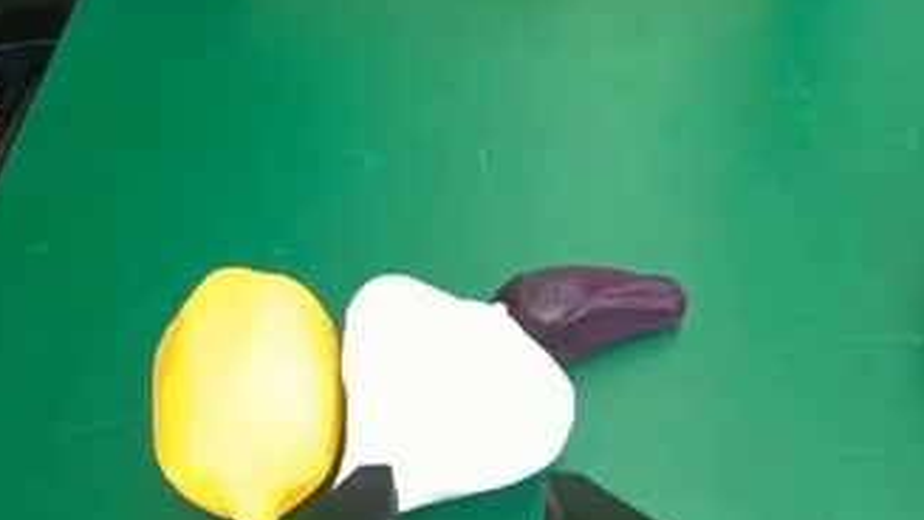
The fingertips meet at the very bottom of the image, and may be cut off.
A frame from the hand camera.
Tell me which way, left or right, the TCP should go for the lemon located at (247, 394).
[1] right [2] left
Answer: [2]
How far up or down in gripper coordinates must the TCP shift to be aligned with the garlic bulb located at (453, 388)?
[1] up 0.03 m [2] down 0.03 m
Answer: [2]
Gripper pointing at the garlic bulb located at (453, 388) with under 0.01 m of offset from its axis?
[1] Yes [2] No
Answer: [2]
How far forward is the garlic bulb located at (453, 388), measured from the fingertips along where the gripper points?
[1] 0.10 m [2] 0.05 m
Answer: [1]
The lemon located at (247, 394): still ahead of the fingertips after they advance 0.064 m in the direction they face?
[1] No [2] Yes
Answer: [2]
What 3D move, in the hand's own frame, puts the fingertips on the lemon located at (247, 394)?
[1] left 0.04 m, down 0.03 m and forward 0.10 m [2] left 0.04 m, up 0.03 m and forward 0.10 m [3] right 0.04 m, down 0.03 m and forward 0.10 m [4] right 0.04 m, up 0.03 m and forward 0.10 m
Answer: [1]
